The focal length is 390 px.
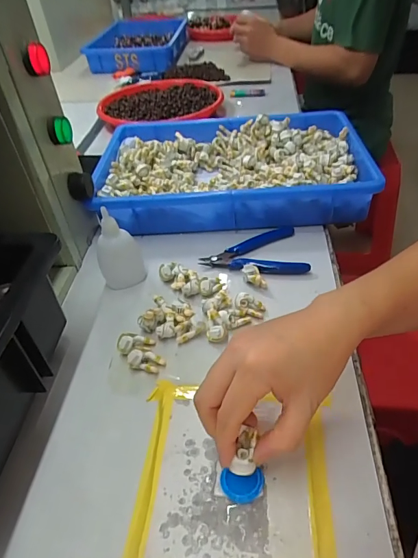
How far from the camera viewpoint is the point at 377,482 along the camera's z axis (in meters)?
0.27

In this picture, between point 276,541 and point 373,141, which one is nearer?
point 276,541

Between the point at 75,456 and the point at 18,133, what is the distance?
0.28 metres

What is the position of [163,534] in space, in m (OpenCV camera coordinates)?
(-0.030, 0.167, 0.259)

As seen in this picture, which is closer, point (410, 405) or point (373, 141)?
point (410, 405)

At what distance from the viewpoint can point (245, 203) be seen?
48.5 cm

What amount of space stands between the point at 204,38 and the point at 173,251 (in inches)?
45.46

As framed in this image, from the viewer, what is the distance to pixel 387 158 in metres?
1.19

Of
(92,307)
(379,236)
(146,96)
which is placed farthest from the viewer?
(379,236)

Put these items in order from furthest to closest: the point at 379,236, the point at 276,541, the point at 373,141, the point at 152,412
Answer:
the point at 379,236
the point at 373,141
the point at 152,412
the point at 276,541

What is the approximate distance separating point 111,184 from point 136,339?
0.24 meters

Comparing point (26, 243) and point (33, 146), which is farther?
point (33, 146)

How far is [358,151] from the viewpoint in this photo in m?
0.55

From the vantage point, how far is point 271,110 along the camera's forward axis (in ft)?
3.08

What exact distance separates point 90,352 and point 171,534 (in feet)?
0.62

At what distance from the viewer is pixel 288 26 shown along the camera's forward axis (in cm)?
124.5

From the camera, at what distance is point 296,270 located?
1.434 feet

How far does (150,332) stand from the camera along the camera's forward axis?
395 millimetres

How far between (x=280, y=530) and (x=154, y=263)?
0.31 m

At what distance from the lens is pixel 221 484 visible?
0.893 feet

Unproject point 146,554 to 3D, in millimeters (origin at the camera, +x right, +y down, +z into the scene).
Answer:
(-40, 175, 252)

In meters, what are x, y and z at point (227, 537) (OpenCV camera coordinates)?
(0.012, 0.167, 0.253)

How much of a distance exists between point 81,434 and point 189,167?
0.43 metres
